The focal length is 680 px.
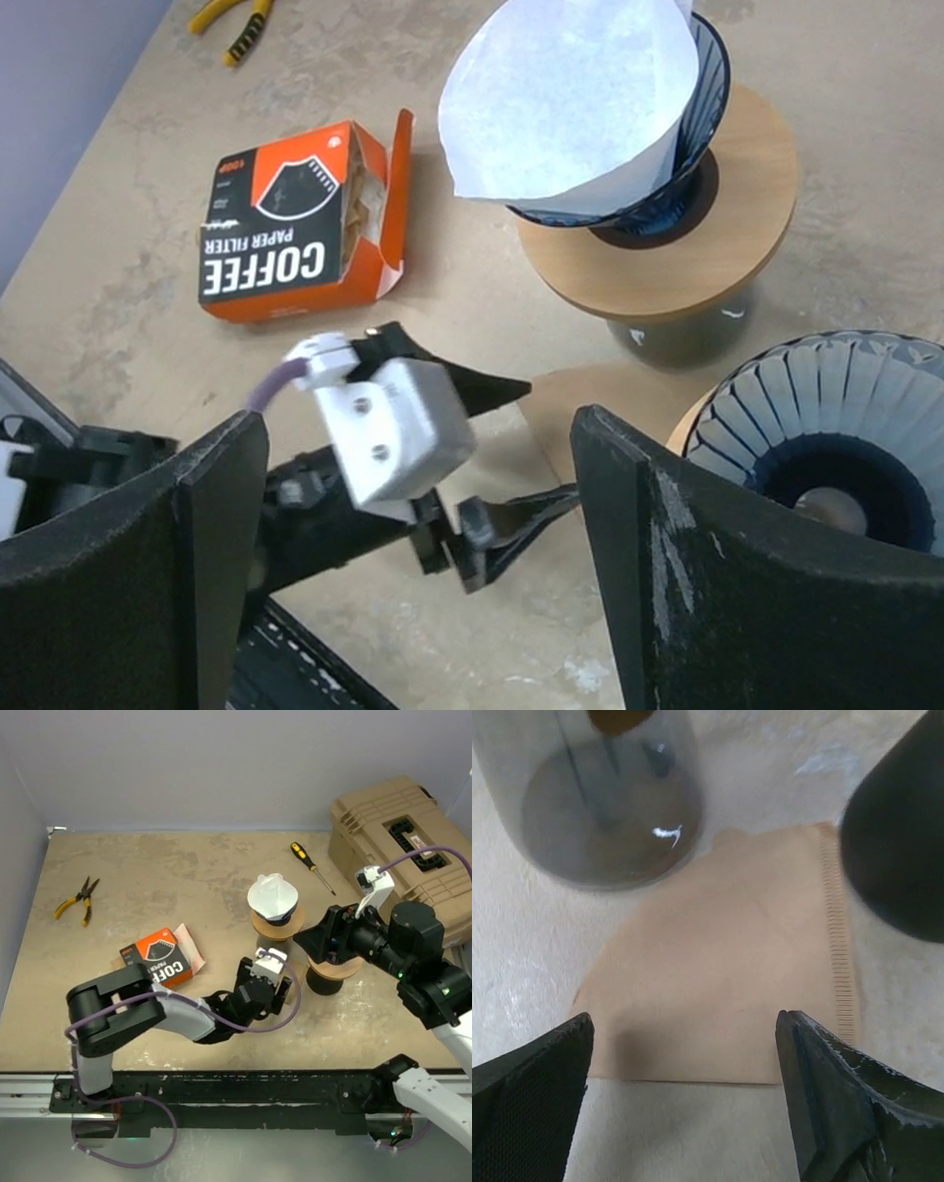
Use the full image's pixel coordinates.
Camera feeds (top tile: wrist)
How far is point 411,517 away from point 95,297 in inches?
19.65

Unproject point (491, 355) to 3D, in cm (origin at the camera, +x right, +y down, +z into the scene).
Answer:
(1.2, -0.1, 48.2)

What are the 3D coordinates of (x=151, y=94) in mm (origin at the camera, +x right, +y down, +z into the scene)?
(-363, -295, 739)

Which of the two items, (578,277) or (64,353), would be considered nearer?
(578,277)

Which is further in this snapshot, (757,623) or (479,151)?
(479,151)

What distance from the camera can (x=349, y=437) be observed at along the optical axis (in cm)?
26.1

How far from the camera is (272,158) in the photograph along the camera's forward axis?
1.788ft

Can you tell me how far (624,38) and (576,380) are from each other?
0.240 m

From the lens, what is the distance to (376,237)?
518 mm

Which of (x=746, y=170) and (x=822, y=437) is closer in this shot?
(x=822, y=437)

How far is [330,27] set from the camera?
68.0 centimetres

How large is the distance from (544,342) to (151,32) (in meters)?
0.627

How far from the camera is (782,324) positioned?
16.86 inches

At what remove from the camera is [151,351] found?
1.932ft

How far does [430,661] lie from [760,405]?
11.20 inches

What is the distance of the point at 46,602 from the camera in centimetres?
6.1

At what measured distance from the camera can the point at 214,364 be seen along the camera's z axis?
55.8 cm
